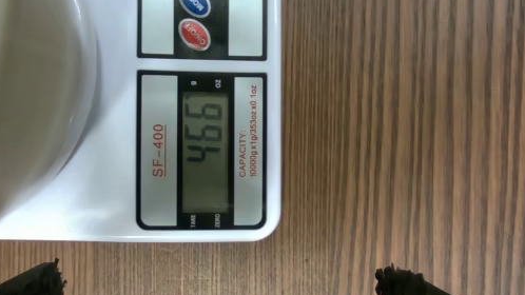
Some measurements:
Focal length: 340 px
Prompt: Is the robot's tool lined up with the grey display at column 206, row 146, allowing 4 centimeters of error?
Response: yes

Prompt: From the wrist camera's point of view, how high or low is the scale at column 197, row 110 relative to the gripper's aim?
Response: up: 3 centimeters

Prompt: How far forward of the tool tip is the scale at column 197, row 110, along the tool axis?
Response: around 7 centimeters

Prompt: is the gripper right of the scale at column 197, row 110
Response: yes

